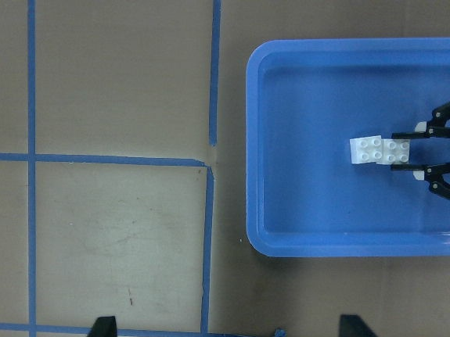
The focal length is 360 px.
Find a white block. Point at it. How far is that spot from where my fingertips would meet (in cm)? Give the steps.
Where the fingertips would meet: pixel (229, 319), depth ~ 16.0 cm
White block: pixel (367, 148), depth ~ 45.1 cm
Ahead = object depth - fingertip depth = 45.1 - 16.0 = 29.1 cm
Right of the fingertips ~ 19.4 cm
Down from the fingertips ~ -10.9 cm
Straight-line distance = sqrt(ahead**2 + right**2 + down**2) = sqrt(29.1**2 + 19.4**2 + (-10.9)**2) = 36.6 cm
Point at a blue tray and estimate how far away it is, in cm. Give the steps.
Position in the image: (318, 94)
Opposite edges: (348, 40), (348, 255)
Span in pixels = 255 - 40 = 215 px
Real span ~ 26.2 cm
Depth = focal length * real span / span in pixels = 360 * 26.2 / 215 = 43.9 cm
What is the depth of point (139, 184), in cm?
48.6
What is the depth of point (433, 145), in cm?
46.8
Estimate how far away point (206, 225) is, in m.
0.489
